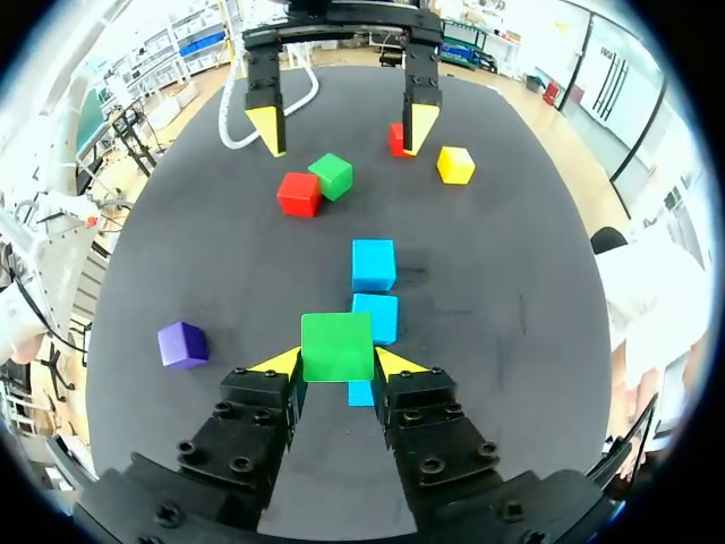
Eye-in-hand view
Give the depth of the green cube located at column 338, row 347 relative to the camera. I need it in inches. It's roughly 3.7 in from the lens.
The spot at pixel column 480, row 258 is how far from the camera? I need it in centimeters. Looks like 20.0 cm.
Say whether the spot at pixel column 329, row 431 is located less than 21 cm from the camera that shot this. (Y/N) Y
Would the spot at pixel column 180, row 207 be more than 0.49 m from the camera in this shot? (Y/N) N
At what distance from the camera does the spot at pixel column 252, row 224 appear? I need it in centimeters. Close to 22.0 cm.
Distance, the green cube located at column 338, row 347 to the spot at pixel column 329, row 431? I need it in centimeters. 10.1 cm or so.
